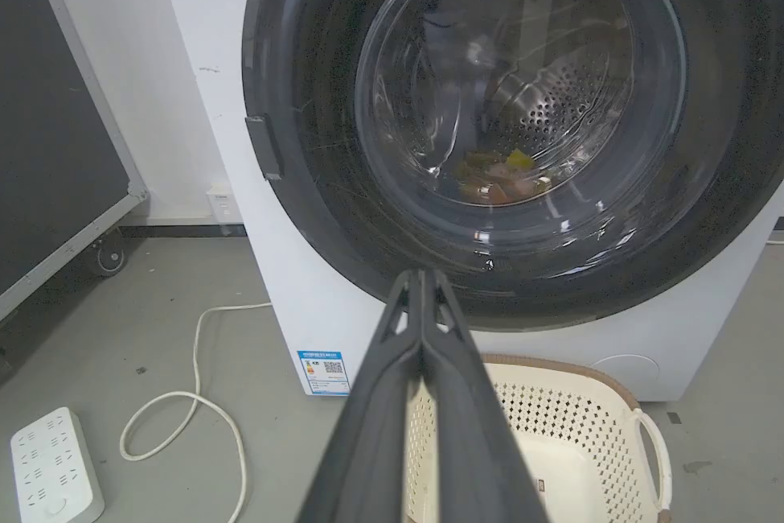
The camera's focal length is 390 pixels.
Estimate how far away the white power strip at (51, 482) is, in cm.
56.8
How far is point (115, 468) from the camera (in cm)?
60.4
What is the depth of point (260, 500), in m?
0.555
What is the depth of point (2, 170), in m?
0.709
